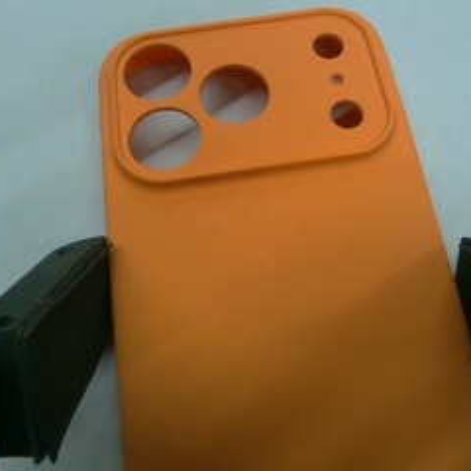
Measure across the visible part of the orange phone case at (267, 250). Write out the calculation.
Physical size ≈ 6.7 cm
Edges: (113, 262), (440, 237)
Size in pixels = √((440 - 113)² + (262 - 237)²) = 328 px
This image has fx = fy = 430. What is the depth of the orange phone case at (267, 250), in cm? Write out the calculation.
Depth = focal length · physical size / size in pixels = 430 · 6.7 / 328 = 8.8 cm
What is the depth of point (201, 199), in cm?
9.0
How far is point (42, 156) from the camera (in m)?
0.116
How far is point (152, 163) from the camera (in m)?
0.109
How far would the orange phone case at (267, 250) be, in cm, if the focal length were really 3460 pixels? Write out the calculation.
Depth = focal length · physical size / size in pixels = 3460 · 6.7 / 328 = 70.7 cm
